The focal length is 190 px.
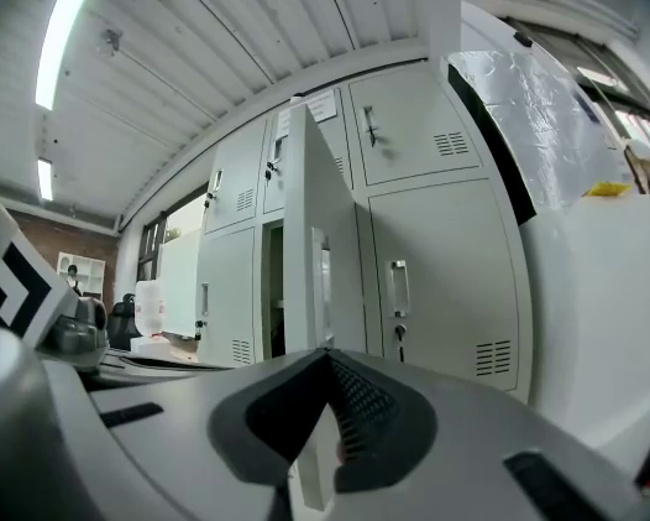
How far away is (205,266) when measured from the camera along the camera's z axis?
584mm

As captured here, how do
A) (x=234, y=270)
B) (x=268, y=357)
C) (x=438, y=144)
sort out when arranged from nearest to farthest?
(x=438, y=144), (x=268, y=357), (x=234, y=270)

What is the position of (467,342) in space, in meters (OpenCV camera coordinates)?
(0.257, 0.147, 0.271)

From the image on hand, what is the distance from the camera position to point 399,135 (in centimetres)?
38.5

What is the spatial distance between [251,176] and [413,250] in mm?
537

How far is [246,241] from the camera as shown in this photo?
51.7 cm

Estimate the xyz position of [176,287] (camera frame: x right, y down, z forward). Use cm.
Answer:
(-200.0, 36.0, 212.2)

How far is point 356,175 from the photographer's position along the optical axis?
411 millimetres

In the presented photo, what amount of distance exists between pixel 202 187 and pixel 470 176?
2815 millimetres

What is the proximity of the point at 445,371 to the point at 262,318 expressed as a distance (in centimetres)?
42.3

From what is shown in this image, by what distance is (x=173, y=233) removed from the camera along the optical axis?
244.9 centimetres

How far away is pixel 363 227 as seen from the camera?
38.4 cm

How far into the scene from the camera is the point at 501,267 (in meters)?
0.265

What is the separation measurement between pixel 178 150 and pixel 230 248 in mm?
2430

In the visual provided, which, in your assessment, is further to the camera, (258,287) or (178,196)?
(178,196)

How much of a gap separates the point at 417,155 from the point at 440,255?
23.0 centimetres

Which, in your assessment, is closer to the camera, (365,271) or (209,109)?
(365,271)

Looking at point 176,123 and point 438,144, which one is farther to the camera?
point 176,123

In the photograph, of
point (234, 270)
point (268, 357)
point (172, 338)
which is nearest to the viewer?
point (268, 357)

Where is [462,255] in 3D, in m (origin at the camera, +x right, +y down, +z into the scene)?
(0.254, -0.010, 0.299)

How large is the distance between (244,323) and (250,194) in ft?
1.265

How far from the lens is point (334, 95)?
1.617 ft

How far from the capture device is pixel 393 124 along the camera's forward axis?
39.6 centimetres
